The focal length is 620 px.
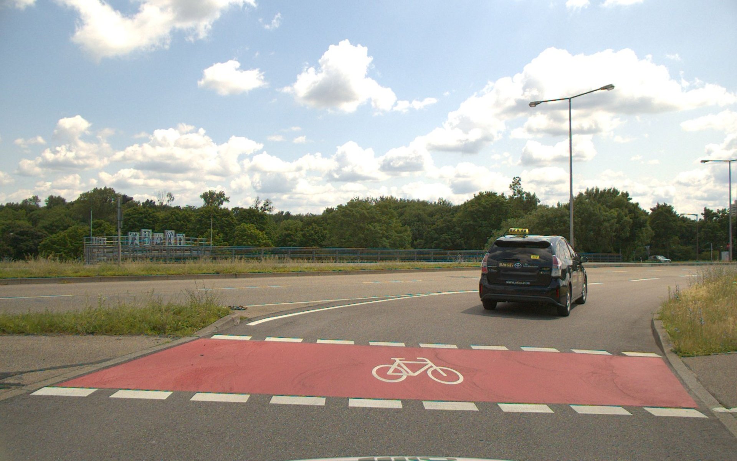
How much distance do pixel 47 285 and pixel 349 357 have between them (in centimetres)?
1172

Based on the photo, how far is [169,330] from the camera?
863cm

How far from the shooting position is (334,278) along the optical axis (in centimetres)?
2151

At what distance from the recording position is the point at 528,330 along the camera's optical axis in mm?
10245

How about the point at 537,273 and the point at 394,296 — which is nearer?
the point at 537,273

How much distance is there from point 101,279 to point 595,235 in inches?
2726

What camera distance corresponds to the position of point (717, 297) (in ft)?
41.2

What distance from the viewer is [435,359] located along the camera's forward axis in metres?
7.72

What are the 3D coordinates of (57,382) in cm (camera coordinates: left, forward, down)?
(305, 596, 142)

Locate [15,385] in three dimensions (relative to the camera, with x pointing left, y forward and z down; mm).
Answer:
(3333, 5746, 1399)

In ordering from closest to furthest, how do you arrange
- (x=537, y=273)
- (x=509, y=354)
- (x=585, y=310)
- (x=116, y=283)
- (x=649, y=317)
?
1. (x=509, y=354)
2. (x=537, y=273)
3. (x=649, y=317)
4. (x=585, y=310)
5. (x=116, y=283)

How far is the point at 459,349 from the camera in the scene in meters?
8.40

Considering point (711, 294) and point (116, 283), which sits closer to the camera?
point (711, 294)

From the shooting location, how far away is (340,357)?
7608 millimetres

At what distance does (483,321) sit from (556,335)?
1592 mm

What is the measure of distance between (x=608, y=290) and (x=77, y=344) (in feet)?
51.9

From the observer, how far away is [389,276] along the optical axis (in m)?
23.9

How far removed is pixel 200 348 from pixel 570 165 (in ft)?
115

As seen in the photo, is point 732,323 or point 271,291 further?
point 271,291

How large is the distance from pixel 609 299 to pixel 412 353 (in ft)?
33.1

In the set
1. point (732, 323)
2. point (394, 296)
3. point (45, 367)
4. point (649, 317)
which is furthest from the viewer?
point (394, 296)

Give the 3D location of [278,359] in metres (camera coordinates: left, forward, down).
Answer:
(1.14, 7.36, 1.50)

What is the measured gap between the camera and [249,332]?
9.04m
